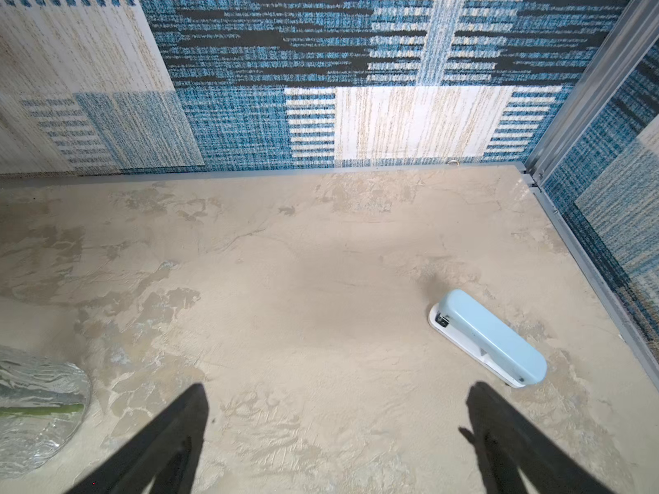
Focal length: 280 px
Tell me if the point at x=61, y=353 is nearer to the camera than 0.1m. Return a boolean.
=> false
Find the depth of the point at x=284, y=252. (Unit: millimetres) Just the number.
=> 356
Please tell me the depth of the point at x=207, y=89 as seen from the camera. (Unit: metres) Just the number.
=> 0.372
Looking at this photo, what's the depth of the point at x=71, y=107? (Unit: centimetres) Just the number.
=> 37.8
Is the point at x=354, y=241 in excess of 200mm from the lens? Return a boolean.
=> true
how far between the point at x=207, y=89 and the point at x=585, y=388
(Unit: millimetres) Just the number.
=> 540
